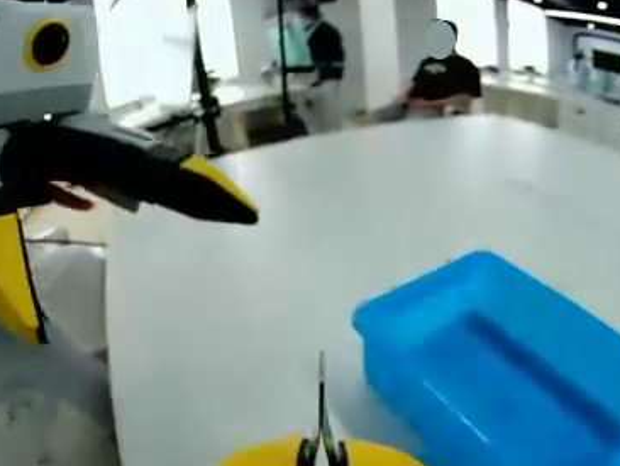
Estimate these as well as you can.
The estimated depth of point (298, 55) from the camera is 179.3cm.
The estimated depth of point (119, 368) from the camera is 23.9cm.
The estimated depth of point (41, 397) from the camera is 17.5cm.
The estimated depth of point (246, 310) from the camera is 29.2cm.
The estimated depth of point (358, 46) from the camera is 420.5cm.
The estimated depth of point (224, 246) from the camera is 39.6cm.
